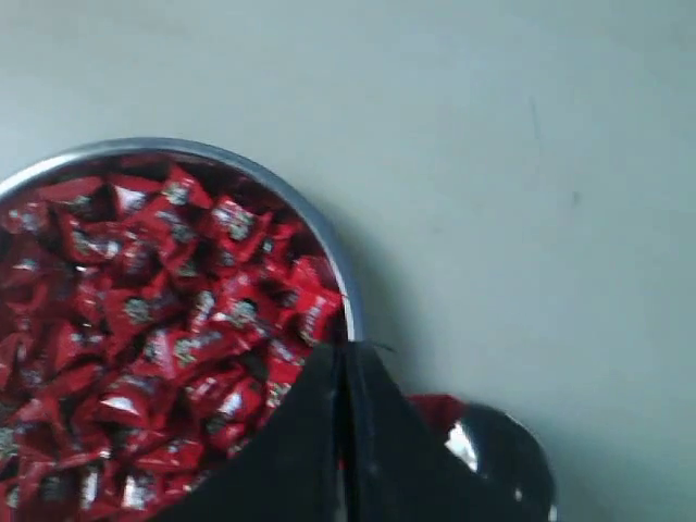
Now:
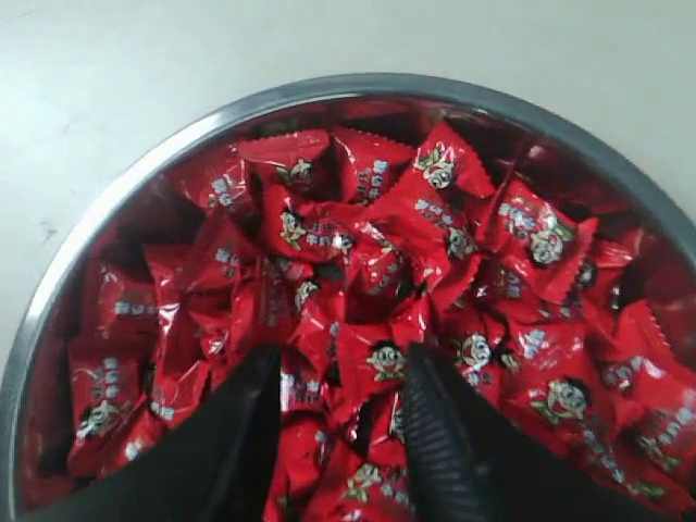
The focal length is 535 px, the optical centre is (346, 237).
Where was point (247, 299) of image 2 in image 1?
[42, 287]
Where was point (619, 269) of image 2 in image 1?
[287, 239]
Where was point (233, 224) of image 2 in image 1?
[37, 242]
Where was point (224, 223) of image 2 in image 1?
[29, 242]
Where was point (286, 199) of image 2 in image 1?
[74, 222]
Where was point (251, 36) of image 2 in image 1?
[60, 127]
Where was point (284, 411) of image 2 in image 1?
[73, 355]
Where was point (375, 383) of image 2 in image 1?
[132, 326]
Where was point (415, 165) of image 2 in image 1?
[163, 193]
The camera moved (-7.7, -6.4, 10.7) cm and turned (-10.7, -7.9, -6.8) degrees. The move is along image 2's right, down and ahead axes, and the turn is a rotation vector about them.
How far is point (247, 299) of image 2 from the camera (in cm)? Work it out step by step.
In image 1: (42, 287)
Lens distortion: small
Without the rotation = (42, 287) rotated by (10.7, 7.9, 6.8) degrees = (134, 157)
Shift in y = 157 - 299 = -142 px
Pixels from centre = 157 - 237 = -80 px
Depth = (focal length × move down - pixels from centre × move ahead) / shift = (535 × (-6.4) - (-80) × 10.7) / (-142) = (-3424 - (-856)) / (-142) = -2568 / (-142) = 18.1 cm
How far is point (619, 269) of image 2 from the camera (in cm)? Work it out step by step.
In image 1: (287, 239)
Lens distortion: small
Without the rotation = (287, 239) rotated by (10.7, 7.9, 6.8) degrees = (367, 136)
Shift in x = 367 - 619 = -252 px
Pixels from centre = 367 - 346 = 21 px
Depth = (focal length × move right - pixels from centre × move ahead) / shift = (535 × (-7.7) - 21 × 10.7) / (-252) = (-4119.5 - 224.7) / (-252) = -4344.2 / (-252) = 17.2 cm
